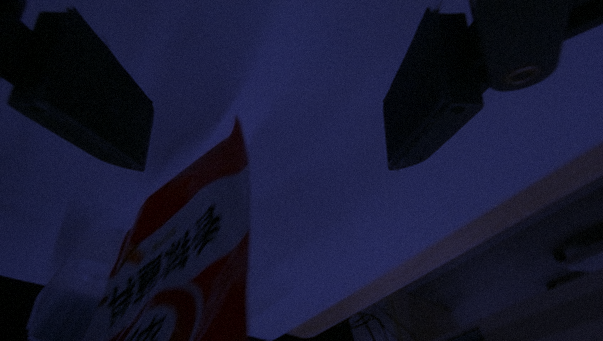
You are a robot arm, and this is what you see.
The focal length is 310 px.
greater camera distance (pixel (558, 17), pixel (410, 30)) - pixel (410, 30)
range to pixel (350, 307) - 22.9 inches
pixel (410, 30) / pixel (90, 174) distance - 13.2 inches
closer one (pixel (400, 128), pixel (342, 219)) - pixel (400, 128)
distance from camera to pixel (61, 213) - 14.1 inches
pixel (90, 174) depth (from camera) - 12.6 inches
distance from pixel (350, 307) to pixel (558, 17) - 23.9 inches
